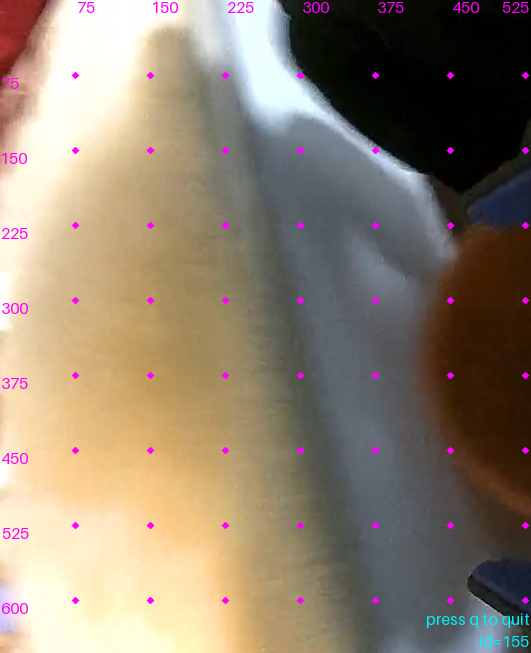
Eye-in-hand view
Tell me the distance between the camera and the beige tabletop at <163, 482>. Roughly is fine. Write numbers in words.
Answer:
sixteen centimetres
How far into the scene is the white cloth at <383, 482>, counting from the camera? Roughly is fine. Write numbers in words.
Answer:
twenty-six centimetres
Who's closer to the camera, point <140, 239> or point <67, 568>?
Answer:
point <67, 568>
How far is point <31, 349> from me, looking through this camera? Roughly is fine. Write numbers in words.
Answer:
twenty-two centimetres
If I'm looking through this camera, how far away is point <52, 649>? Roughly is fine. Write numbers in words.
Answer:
nineteen centimetres
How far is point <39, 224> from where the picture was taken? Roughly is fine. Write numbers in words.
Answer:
twenty-six centimetres
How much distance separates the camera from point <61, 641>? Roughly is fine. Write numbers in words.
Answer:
eighteen centimetres
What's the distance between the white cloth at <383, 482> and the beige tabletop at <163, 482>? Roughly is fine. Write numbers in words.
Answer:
fourteen centimetres
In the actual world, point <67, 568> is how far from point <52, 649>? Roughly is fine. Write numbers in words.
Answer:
five centimetres
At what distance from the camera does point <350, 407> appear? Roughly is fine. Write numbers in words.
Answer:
twenty-seven centimetres
